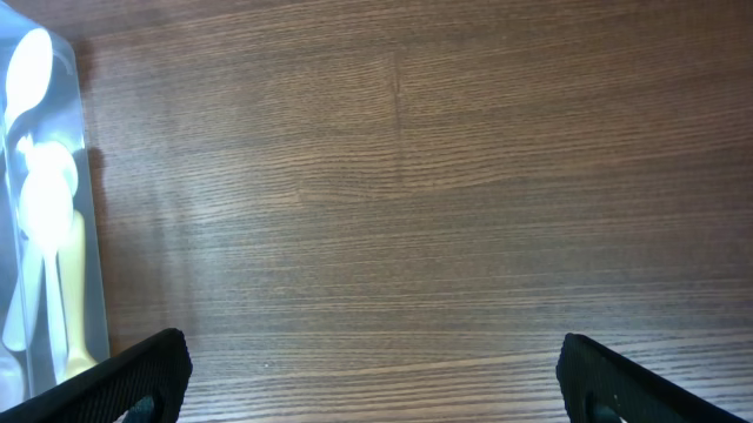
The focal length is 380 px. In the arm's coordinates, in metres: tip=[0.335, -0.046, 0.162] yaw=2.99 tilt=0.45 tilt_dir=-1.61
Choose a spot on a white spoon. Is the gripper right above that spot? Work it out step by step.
White spoon: pixel (30, 68)
Where the gripper would land: (387, 263)
Offset right in the picture ≈ -0.259 m
Offset up in the picture ≈ 0.138 m
Picture right, in the arm's axes = (cos(yaw), sin(yaw)) = (cos(2.99), sin(2.99)) = (-0.989, 0.151)
Picture up, in the arm's axes = (-sin(yaw), cos(yaw)) = (-0.151, -0.989)
Move = offset right × picture right + offset up × picture up = -0.259 × (-0.989, 0.151) + 0.138 × (-0.151, -0.989) = (0.235, -0.176) m
New position = tip + move = (0.335, -0.046) + (0.235, -0.176) = (0.570, -0.222) m
Distance to move = √(0.235² + (-0.176)²) = 0.294 m
Lined up (within 0.02 m)? 0.294 ≥ 0.02, so no
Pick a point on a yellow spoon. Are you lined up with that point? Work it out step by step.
Yellow spoon: pixel (72, 253)
Where the gripper would land: (387, 263)
Offset right in the picture ≈ -0.232 m
Offset up in the picture ≈ 0.005 m
Picture right, in the arm's axes = (cos(yaw), sin(yaw)) = (cos(2.99), sin(2.99)) = (-0.989, 0.151)
Picture up, in the arm's axes = (-sin(yaw), cos(yaw)) = (-0.151, -0.989)
Move = offset right × picture right + offset up × picture up = -0.232 × (-0.989, 0.151) + 0.005 × (-0.151, -0.989) = (0.229, -0.040) m
New position = tip + move = (0.335, -0.046) + (0.229, -0.040) = (0.564, -0.086) m
Distance to move = √(0.229² + (-0.040)²) = 0.232 m
Lined up (within 0.02 m)? 0.232 ≥ 0.02, so no
